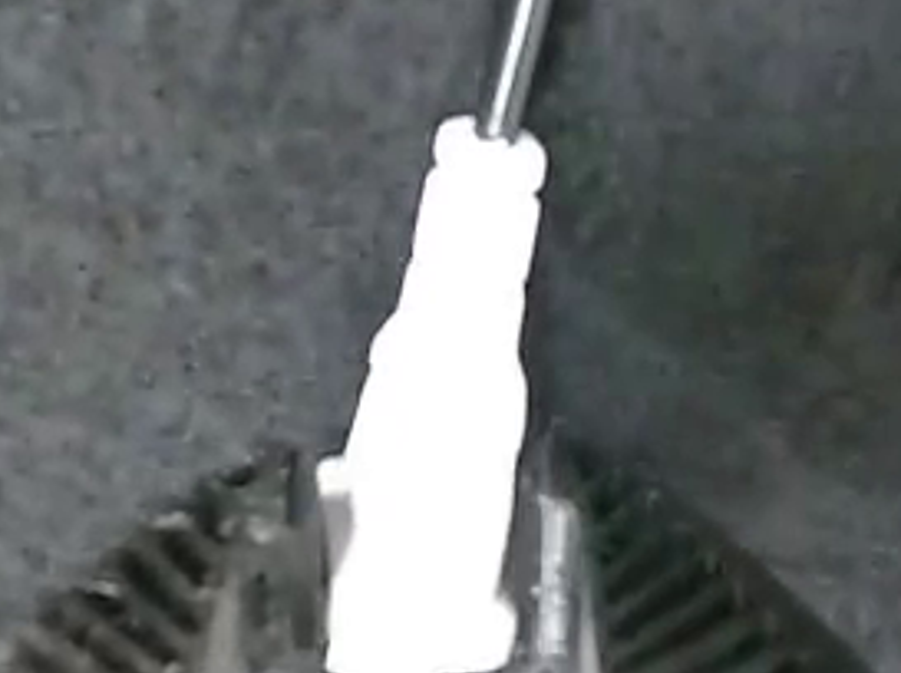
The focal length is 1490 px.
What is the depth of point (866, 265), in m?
0.115
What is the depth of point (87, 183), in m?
0.115
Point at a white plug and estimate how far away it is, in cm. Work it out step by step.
Location: (417, 489)
Opposite edges: (349, 445), (517, 456)
Apparent span = √((517 − 349)² + (456 − 445)²) = 168 px
Physical span ≈ 1.3 cm
Depth = focal length × physical span / apparent span = 1490 × 1.3 / 168 = 11.5 cm
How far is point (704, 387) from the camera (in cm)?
12.2
